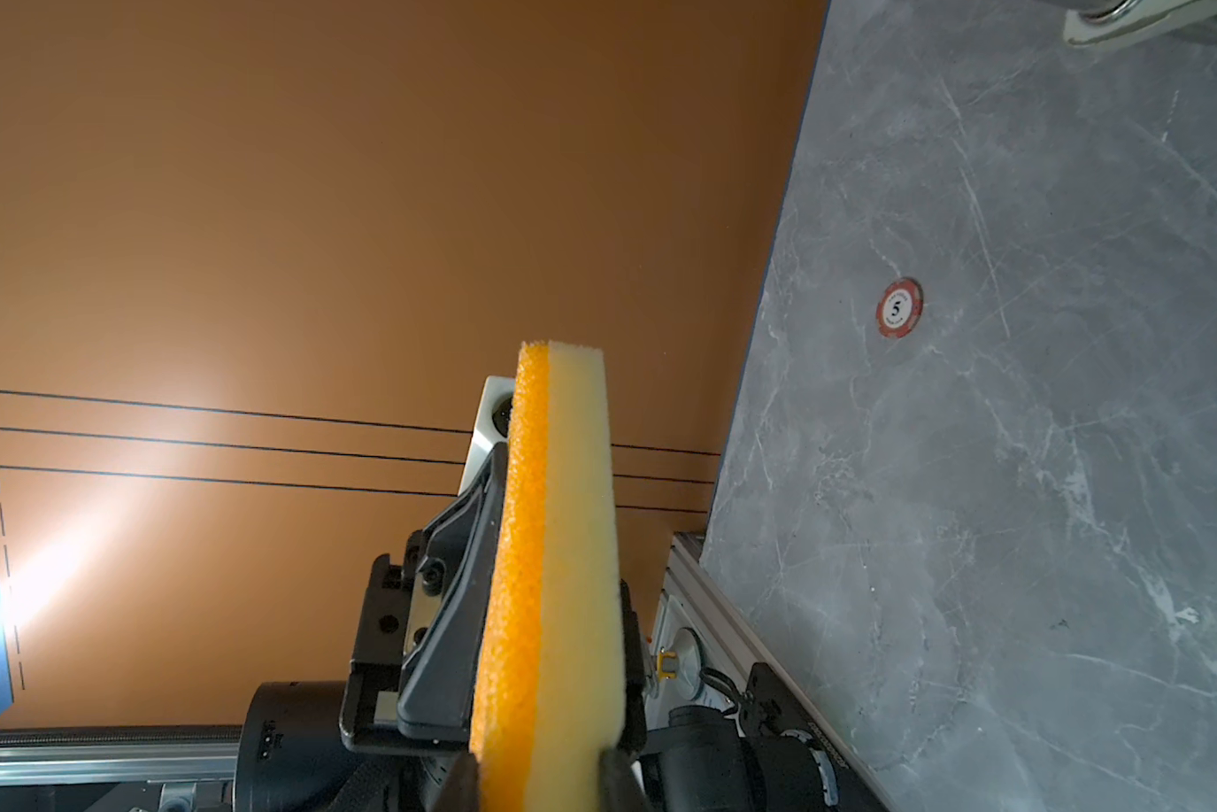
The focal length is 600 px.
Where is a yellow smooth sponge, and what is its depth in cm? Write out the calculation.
Pixel: (550, 673)
Edge pixels: (479, 663), (622, 666)
Size in the image = √((622 − 479)² + (666 − 663)²) = 143 px
Physical size ≈ 2.4 cm
Depth = focal length × physical size / size in the image = 600 × 2.4 / 143 = 10.1 cm
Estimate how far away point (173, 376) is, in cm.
59.5
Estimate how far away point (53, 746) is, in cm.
67.2
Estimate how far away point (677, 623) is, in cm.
73.6
